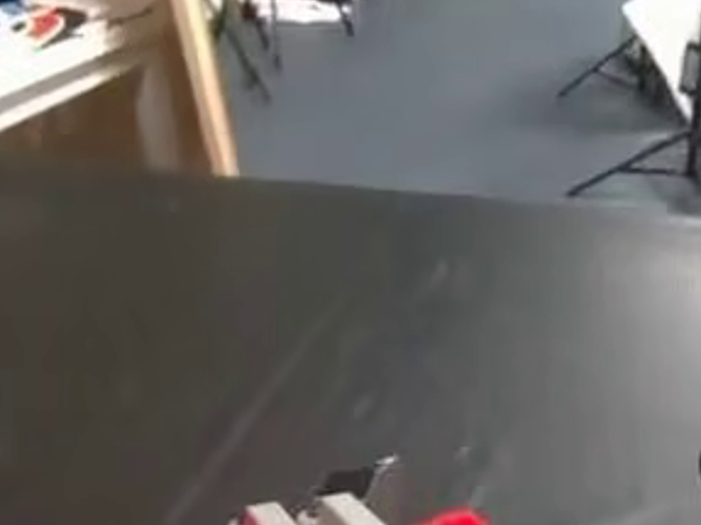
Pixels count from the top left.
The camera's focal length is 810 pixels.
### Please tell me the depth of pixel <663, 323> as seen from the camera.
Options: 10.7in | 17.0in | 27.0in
17.0in

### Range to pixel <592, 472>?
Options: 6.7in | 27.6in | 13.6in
13.6in

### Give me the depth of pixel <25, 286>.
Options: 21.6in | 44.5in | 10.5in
21.6in

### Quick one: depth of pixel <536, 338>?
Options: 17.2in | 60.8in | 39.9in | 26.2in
17.2in

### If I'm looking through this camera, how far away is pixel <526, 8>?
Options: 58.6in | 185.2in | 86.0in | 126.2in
185.2in

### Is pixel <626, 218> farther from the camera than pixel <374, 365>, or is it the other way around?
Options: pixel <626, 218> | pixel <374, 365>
pixel <626, 218>

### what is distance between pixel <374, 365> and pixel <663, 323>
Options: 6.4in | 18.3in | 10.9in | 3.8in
6.4in

